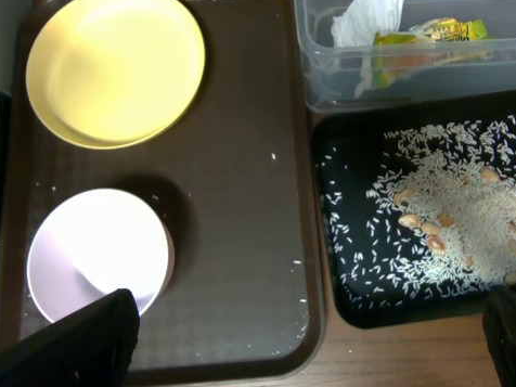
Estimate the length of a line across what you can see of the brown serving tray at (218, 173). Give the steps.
Physical size ≈ 30.0 cm
Edge pixels: (5, 190), (312, 190)
Size in the image = 312 - 5 = 307 px
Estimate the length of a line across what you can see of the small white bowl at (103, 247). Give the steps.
Physical size ≈ 11.6 cm
Edge pixels: (28, 258), (173, 248)
Size in the image = sqrt((173 - 28)^2 + (258 - 248)^2) = 145 px
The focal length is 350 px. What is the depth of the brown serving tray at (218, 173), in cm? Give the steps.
Distance = focal length * physical size / size in the image = 350 * 30.0 / 307 = 34.2 cm
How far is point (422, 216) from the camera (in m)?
0.34
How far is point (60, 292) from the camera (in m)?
0.30
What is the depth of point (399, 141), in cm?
35.2
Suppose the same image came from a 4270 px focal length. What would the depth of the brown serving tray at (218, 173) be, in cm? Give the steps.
Distance = focal length * physical size / size in the image = 4270 * 30.0 / 307 = 417.3 cm
